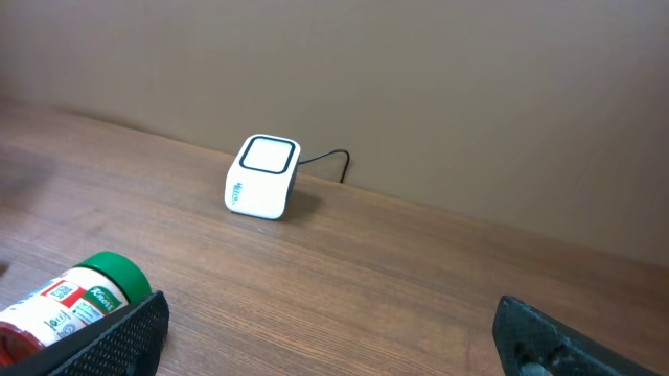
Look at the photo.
Euclidean distance the jar at (102, 285) to the green lid at (108, 262) (mm)	24
closer one (the jar, the white barcode scanner)	jar
distance camera to the green lid (mm)	274
